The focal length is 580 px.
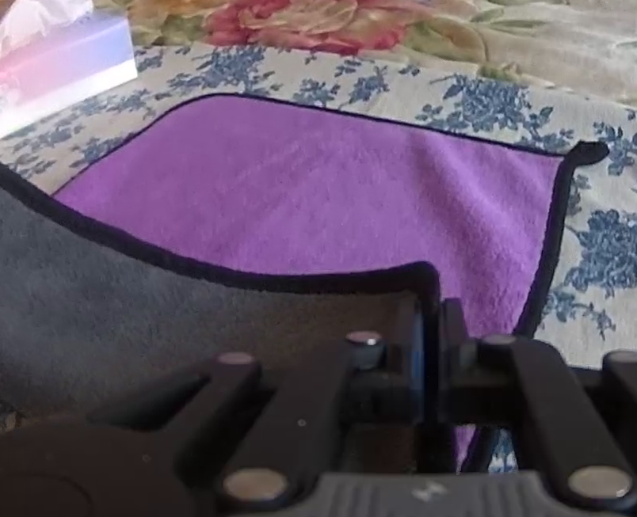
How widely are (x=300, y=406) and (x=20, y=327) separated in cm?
14.7

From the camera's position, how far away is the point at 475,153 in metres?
0.306

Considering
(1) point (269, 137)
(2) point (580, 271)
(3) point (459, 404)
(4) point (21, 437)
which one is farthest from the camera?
(1) point (269, 137)

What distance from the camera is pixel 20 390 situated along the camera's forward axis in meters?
0.177

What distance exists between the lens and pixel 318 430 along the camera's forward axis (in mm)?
70

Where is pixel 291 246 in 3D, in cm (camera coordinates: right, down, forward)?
(-1.2, -0.5, 25.8)

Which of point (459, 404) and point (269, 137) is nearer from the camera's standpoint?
point (459, 404)

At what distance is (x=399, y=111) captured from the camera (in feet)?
1.182

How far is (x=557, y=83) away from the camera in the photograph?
408mm

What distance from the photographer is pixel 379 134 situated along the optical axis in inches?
12.90

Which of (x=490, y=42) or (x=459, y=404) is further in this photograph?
(x=490, y=42)

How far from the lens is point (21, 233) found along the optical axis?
197 mm

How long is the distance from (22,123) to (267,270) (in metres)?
0.260

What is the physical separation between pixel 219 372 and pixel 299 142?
0.255 metres

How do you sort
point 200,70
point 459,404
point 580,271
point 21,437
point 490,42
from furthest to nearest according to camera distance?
point 490,42
point 200,70
point 580,271
point 459,404
point 21,437

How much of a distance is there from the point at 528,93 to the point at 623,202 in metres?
0.113

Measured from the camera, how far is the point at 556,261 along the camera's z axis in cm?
23.6

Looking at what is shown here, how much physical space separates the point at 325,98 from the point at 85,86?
187 mm

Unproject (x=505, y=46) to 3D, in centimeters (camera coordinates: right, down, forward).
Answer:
(16.1, -18.5, 47.0)

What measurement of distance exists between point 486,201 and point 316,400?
0.209 m

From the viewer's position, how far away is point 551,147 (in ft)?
1.025

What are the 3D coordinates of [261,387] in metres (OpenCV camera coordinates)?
(-0.009, 0.019, 0.087)

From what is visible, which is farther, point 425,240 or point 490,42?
point 490,42
